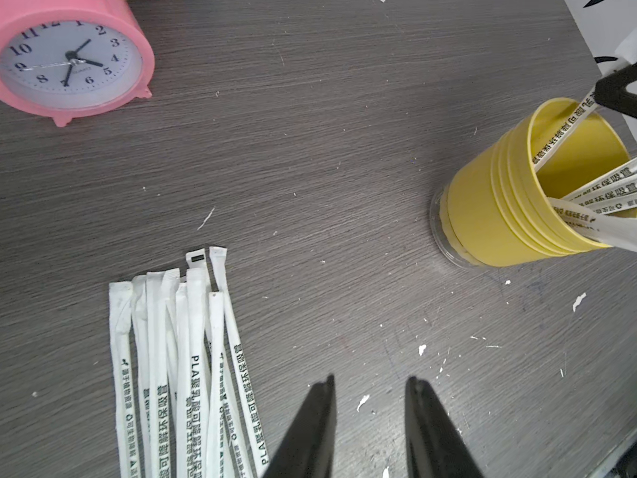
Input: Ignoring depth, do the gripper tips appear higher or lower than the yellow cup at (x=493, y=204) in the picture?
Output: lower
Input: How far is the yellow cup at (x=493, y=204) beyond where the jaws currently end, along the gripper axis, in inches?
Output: 6.9 in
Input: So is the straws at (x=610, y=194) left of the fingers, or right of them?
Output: right
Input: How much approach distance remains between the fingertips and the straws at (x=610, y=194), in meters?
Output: 0.178 m
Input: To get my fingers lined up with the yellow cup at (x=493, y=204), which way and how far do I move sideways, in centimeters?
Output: 10.4 cm right
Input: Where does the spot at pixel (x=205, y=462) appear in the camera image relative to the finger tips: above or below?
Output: below
